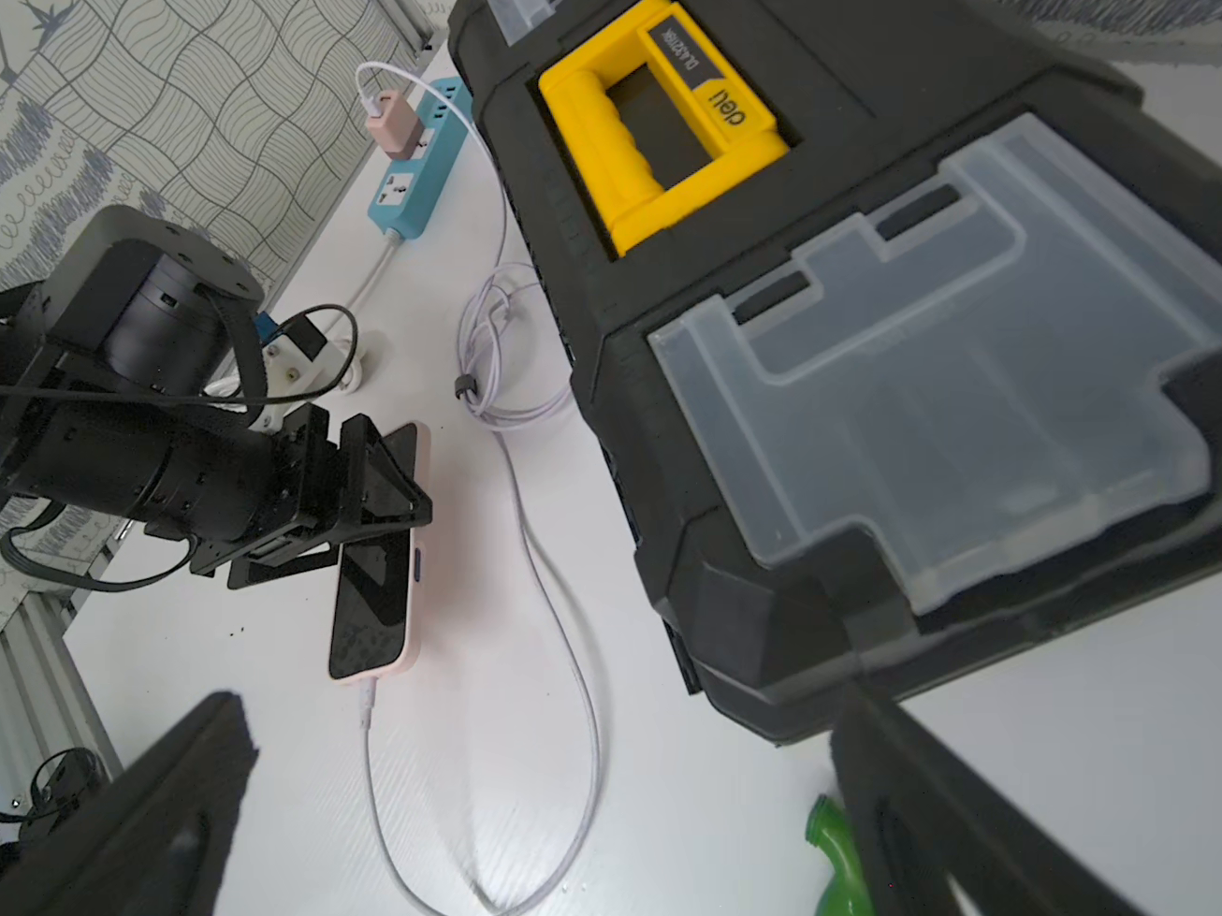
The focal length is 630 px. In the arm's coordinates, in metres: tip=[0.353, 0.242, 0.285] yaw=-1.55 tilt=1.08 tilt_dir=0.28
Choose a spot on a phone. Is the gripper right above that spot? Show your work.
Phone: at (378, 562)
Going straight down, the gripper lands at: (781, 771)
Offset right in the picture ≈ -0.207 m
Offset up in the picture ≈ 0.101 m
Picture right, in the arm's axes = (cos(yaw), sin(yaw)) = (cos(-1.55), sin(-1.55)) = (0.021, -1.000)
Picture up, in the arm's axes = (-sin(yaw), cos(yaw)) = (1.000, 0.021)
Move = offset right × picture right + offset up × picture up = -0.207 × (0.021, -1.000) + 0.101 × (1.000, 0.021) = (0.097, 0.209) m
Goal = tip + move = (0.353, 0.242) + (0.097, 0.209) = (0.450, 0.451) m
Length of the move = √(0.097² + 0.209²) = 0.230 m
Lined up (within 0.02 m)? 0.230 ≥ 0.02, so no
